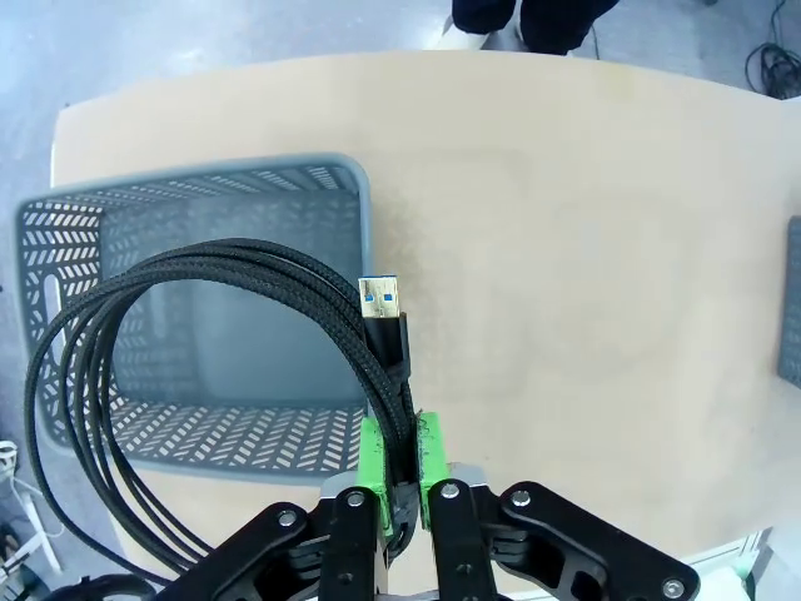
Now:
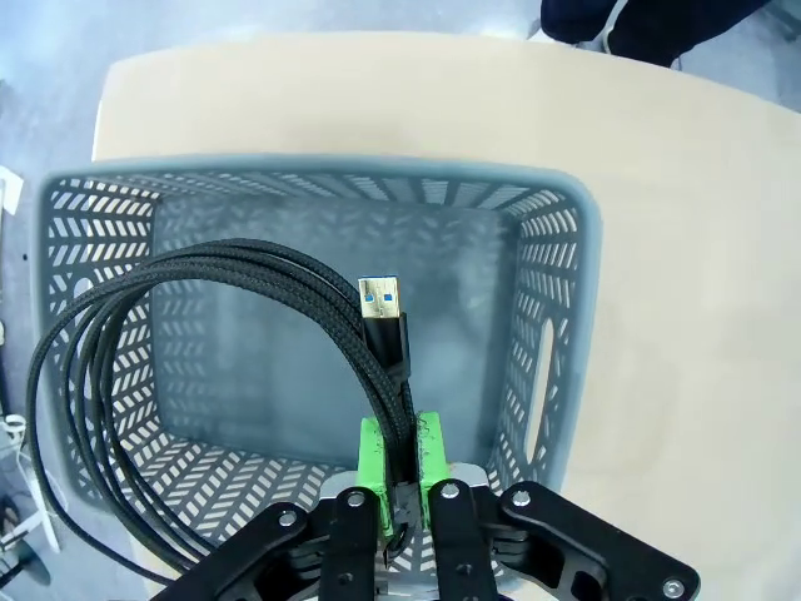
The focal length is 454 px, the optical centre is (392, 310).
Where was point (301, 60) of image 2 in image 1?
[195, 94]
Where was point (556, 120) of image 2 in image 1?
[390, 111]
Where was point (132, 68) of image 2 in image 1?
[74, 113]
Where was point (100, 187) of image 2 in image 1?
[57, 206]
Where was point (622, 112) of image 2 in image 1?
[449, 94]
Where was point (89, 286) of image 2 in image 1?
[54, 280]
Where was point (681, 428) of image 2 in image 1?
[545, 356]
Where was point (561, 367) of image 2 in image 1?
hidden
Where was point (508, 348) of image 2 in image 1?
hidden
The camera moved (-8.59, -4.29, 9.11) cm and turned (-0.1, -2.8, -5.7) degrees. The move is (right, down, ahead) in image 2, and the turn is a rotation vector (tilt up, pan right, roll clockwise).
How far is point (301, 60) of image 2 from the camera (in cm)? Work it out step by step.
Same point in image 1: (195, 94)
Lens distortion: too large to triangulate
Depth by eye ≈ 30.7 cm
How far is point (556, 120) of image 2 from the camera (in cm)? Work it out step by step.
Same point in image 1: (390, 111)
Lens distortion: too large to triangulate
Depth by eye ≈ 30.3 cm
